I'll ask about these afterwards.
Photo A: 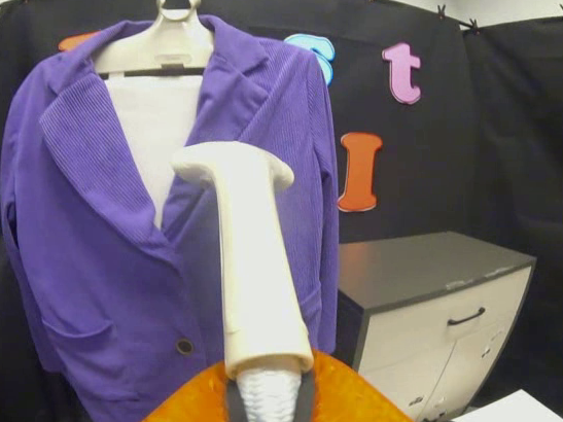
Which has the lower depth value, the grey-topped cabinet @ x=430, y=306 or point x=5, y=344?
The grey-topped cabinet @ x=430, y=306
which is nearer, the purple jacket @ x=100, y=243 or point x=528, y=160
The purple jacket @ x=100, y=243
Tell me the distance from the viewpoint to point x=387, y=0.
120.6 cm
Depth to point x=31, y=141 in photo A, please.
32.6 cm
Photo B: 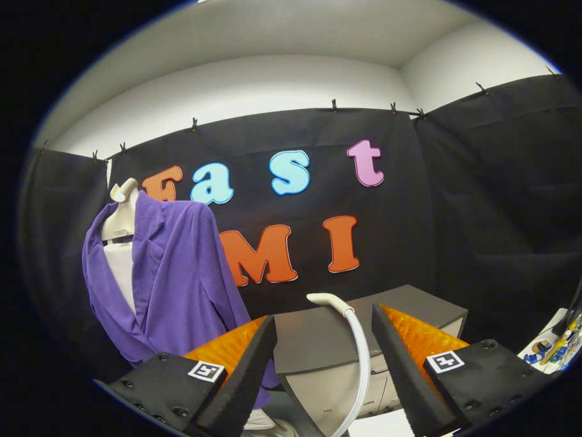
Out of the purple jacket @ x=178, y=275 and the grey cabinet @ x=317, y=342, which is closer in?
The purple jacket
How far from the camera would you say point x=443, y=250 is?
106.0 cm
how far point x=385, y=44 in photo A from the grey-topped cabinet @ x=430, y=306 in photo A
122.0 cm
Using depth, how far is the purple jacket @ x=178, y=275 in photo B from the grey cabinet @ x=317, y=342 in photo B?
38.9 cm
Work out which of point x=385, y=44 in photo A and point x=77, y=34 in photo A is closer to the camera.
Point x=77, y=34 in photo A
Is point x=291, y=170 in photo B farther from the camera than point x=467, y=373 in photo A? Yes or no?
Yes
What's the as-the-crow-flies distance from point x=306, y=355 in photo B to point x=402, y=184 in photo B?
115.2 cm
